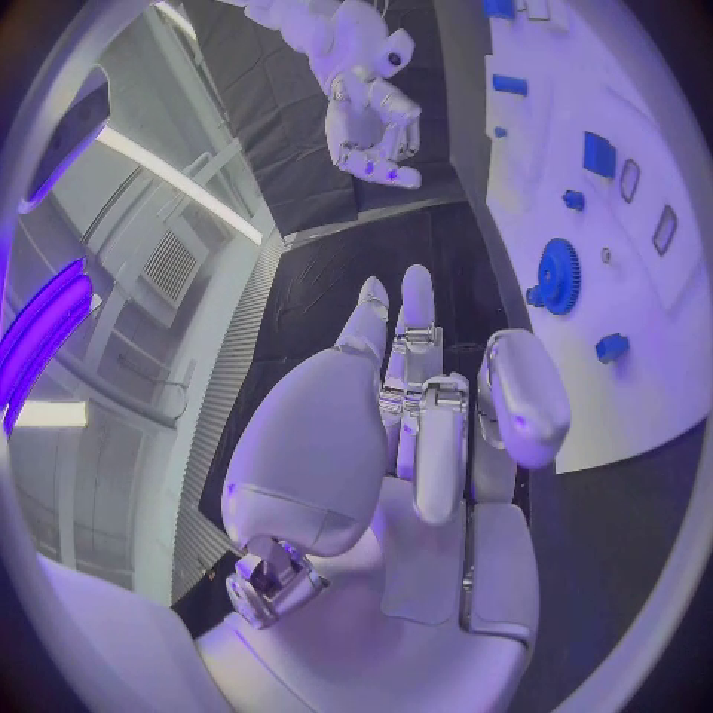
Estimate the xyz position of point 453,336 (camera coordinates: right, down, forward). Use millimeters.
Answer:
(358, -70, 717)

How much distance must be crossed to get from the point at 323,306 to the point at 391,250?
0.431 m

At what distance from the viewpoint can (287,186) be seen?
1046mm

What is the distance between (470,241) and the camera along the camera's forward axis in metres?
0.850

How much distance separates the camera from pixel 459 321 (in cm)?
73.1

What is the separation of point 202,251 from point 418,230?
2220 mm

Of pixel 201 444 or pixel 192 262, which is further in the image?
pixel 192 262

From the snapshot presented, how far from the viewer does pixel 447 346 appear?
2.314ft

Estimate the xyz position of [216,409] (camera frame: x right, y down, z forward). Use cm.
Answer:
(-96.7, 26.9, 113.2)

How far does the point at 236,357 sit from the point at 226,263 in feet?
4.228

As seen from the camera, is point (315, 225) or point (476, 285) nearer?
point (476, 285)

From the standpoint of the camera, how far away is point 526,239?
199 millimetres

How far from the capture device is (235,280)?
1.658 meters

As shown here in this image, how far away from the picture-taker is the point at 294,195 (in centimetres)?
108.8

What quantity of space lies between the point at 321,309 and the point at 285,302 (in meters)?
0.296

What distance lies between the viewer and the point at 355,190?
3.584 ft

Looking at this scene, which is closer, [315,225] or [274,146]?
[274,146]
